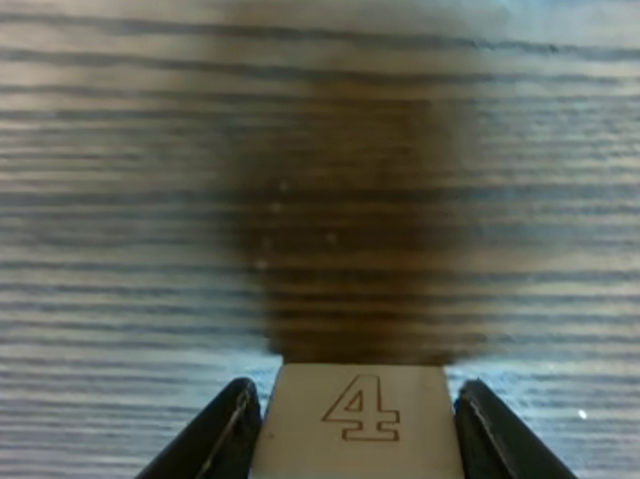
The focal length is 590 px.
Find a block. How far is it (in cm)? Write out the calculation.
Position in the image: (355, 456)
Edges: (257, 444), (456, 444)
Span in pixels = 456 − 257 = 199 px
Real span ≈ 2.9 cm
Depth = focal length × real span ÷ span in pixels = 590 × 2.9 ÷ 199 = 8.6 cm
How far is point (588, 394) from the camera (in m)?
0.108
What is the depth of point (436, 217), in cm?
10.1
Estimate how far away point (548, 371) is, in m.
0.108
